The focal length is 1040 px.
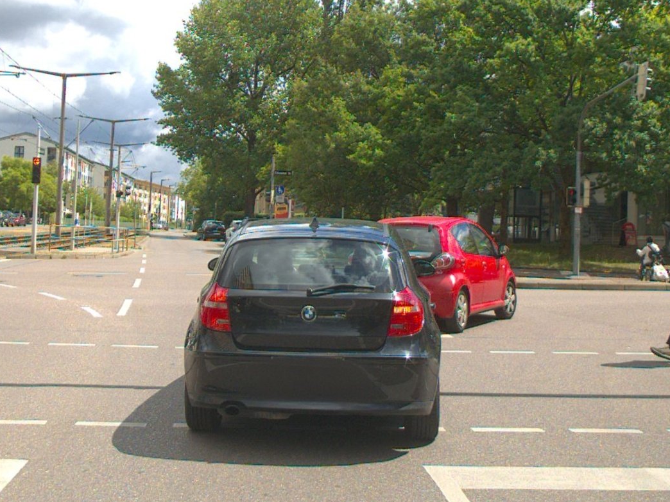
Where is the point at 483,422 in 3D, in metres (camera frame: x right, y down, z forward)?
(1.05, 1.16, 7.55)

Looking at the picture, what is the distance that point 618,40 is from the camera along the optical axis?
3688cm

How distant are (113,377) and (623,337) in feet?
22.5

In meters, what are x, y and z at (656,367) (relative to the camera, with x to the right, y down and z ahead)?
(3.21, 1.10, 10.71)

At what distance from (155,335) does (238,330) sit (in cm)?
612

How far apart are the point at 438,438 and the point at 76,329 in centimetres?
684

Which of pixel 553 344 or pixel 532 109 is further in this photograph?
pixel 532 109

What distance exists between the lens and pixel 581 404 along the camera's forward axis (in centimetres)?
856

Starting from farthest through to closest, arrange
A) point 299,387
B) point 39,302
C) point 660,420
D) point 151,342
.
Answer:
point 39,302
point 151,342
point 660,420
point 299,387

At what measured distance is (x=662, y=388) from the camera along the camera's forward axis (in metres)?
9.36

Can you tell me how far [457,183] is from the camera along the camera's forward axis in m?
38.4

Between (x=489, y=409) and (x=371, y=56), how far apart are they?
44694 millimetres

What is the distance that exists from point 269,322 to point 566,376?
14.4 ft

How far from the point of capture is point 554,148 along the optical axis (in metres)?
35.3

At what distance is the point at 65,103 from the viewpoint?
202ft

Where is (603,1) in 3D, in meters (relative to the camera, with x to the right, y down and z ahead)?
(9.54, -8.49, 37.41)

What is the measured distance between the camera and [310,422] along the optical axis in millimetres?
6825

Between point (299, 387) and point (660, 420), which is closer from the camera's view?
point (299, 387)

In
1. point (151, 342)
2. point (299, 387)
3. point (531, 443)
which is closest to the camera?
point (299, 387)

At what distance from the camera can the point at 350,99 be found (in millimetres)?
49000

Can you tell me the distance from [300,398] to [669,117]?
33366mm

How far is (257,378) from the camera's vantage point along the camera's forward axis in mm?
6336
